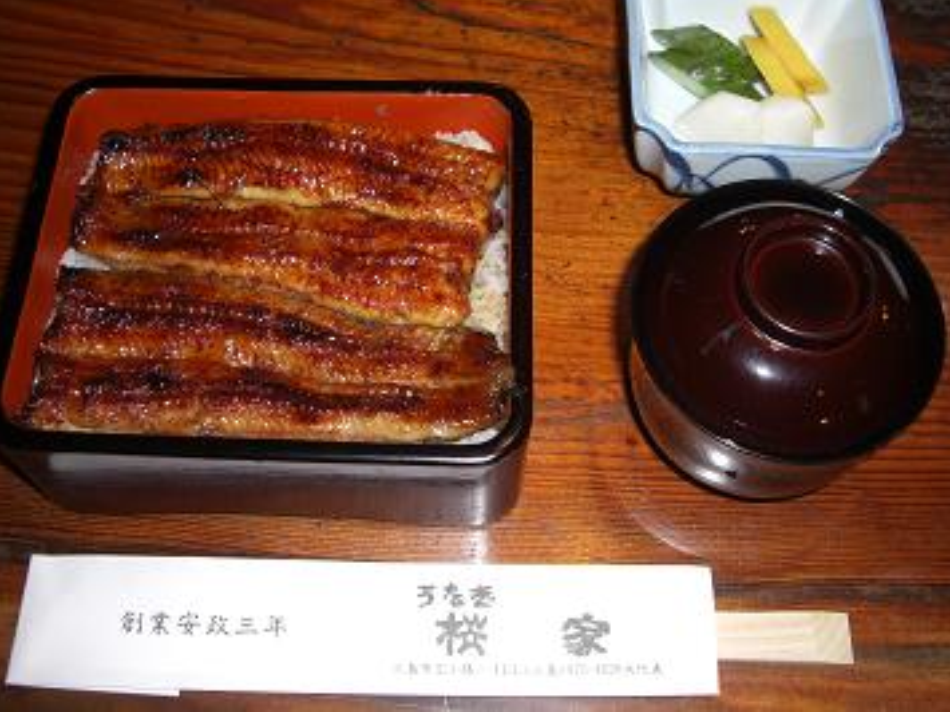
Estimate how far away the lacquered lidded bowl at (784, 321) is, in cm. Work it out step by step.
Opposite edges: (622, 331), (947, 331)
Actual span: about 10.2 cm
Apparent span = 947 - 622 = 325 px
Focal length: about 1140 px
Distance from the camera = focal length * actual span / apparent span = 1140 * 10.2 / 325 = 35.8 cm
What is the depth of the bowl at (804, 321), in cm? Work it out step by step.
Opposite edges: (622, 331), (947, 331)
Actual span: about 10.2 cm
Apparent span = 947 - 622 = 325 px
Distance from the camera = focal length * actual span / apparent span = 1140 * 10.2 / 325 = 35.8 cm
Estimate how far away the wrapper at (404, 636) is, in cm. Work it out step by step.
Opposite edges: (19, 623), (715, 632)
Actual span: about 21.4 cm
Apparent span = sqrt((715 - 19)^2 + (632 - 623)^2) = 696 px
Distance from the camera = focal length * actual span / apparent span = 1140 * 21.4 / 696 = 35.1 cm
